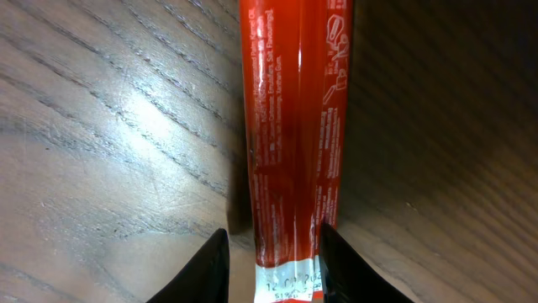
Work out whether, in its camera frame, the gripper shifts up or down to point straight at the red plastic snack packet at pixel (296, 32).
Up.
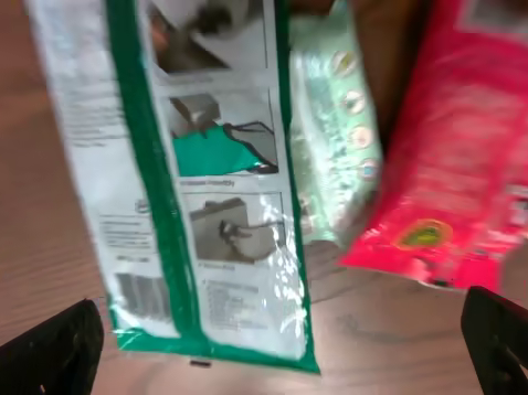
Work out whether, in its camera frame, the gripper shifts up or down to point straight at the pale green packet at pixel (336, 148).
Up.
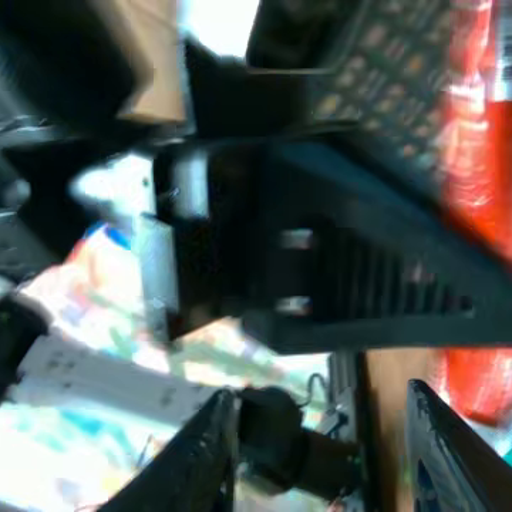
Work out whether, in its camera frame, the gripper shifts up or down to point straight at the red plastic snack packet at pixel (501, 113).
Up.
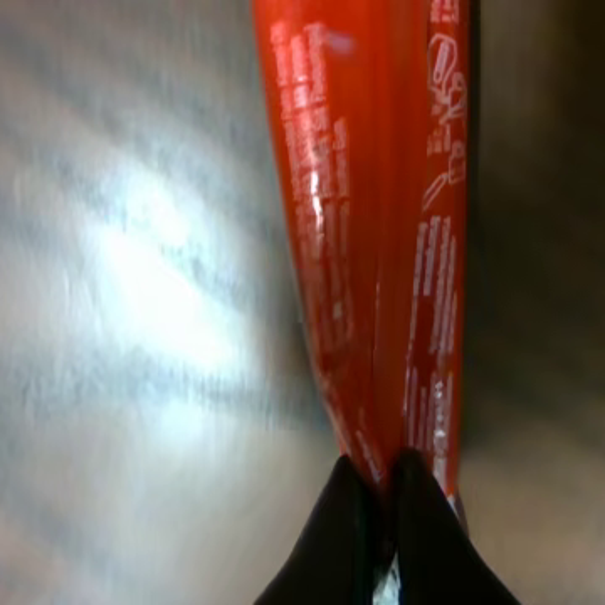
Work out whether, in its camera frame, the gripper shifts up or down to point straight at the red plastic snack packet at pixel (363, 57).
Up.
